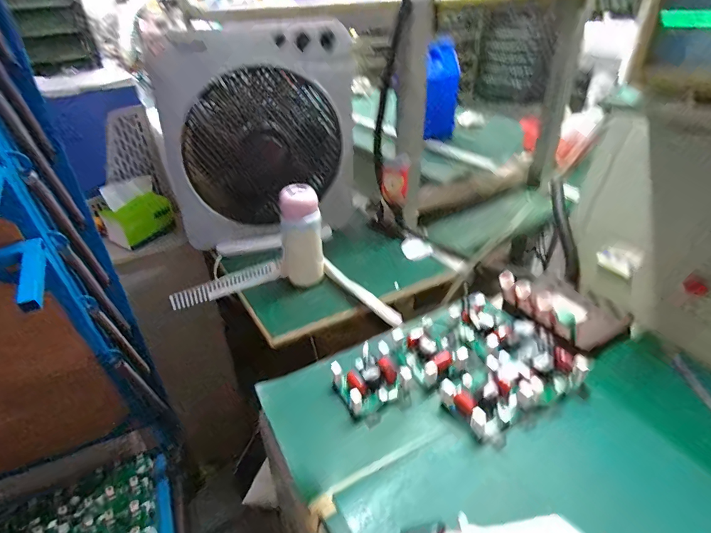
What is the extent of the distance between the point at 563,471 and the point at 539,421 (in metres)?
0.057

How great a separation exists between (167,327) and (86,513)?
430mm

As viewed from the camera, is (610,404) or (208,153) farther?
(208,153)

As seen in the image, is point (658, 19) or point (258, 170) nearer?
point (658, 19)

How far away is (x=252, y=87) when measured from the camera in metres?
0.772

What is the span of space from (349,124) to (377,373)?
1.791 feet

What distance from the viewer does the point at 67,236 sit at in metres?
0.654

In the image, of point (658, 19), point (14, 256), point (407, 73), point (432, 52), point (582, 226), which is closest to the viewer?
point (658, 19)

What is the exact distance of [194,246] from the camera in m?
0.976

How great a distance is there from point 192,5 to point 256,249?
1563 mm

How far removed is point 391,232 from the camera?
98.9 cm

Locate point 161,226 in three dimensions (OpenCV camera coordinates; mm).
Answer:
(-460, -96, 957)

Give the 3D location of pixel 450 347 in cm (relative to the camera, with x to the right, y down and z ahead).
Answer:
(12.9, 11.1, 59.3)

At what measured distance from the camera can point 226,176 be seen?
0.905 meters

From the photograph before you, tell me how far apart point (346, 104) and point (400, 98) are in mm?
111

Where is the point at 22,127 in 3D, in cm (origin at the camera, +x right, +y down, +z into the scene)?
(-54.2, -22.6, 63.8)

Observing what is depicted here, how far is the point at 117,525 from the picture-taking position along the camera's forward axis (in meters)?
0.796

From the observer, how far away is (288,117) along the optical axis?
846 millimetres

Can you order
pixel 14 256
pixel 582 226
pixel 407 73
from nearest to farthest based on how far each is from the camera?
1. pixel 14 256
2. pixel 582 226
3. pixel 407 73

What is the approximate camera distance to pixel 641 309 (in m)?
0.647

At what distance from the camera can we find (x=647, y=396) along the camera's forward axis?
553 millimetres

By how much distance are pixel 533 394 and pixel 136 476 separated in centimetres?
83.9

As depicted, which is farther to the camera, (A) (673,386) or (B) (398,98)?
(B) (398,98)
